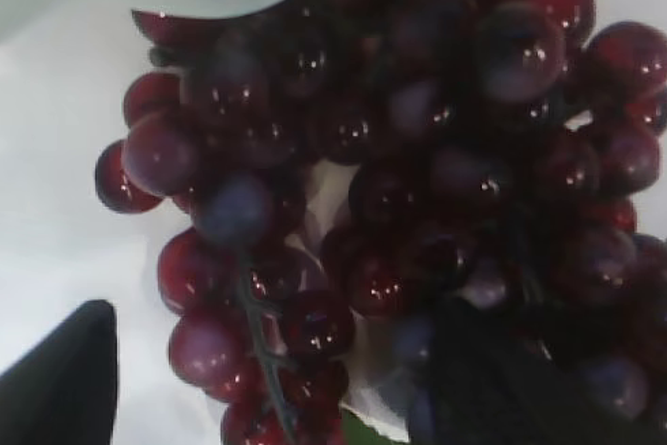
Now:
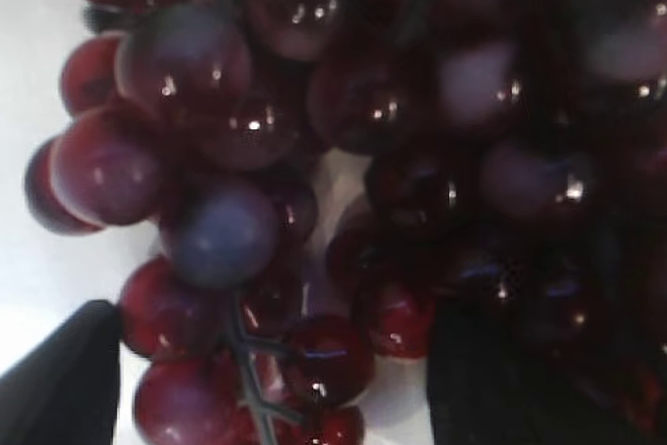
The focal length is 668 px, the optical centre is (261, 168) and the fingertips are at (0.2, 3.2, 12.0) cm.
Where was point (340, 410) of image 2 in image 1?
[330, 362]
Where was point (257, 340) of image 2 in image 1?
[263, 303]
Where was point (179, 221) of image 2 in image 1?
[205, 199]
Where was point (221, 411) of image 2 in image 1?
[234, 352]
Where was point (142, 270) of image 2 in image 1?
[176, 238]
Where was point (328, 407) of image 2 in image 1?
[321, 358]
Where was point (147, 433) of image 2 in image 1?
[179, 365]
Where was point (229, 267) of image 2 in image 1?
[240, 233]
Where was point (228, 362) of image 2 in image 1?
[240, 318]
